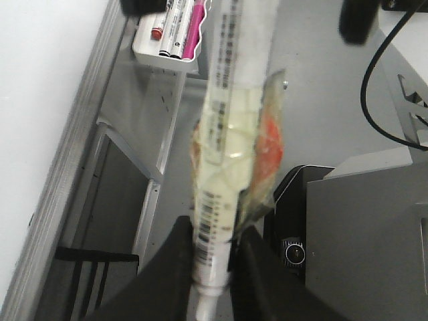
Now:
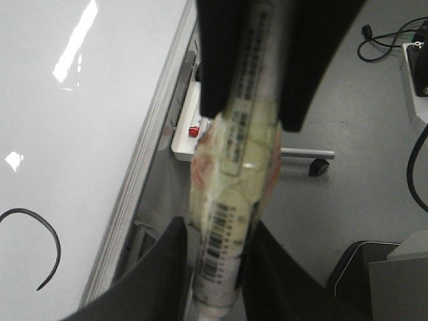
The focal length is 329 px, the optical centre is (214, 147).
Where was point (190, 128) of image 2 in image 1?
[154, 29]
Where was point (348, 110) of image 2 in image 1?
[303, 42]
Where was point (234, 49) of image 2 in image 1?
moved
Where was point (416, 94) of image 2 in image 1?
[382, 7]
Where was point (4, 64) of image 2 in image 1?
out of view
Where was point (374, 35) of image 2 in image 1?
out of view
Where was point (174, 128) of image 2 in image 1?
[136, 27]
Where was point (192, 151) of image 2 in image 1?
[156, 54]
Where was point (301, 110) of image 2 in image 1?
moved
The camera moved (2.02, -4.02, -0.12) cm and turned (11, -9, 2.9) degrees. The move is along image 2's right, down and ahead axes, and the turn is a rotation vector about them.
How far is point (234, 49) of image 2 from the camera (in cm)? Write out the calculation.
Match in image 1: it moved, so can't triangulate
Estimated depth ≈ 7.8 cm
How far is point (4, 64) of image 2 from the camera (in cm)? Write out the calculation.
Match in image 1: out of view, so can't triangulate
Estimated depth ≈ 24.4 cm
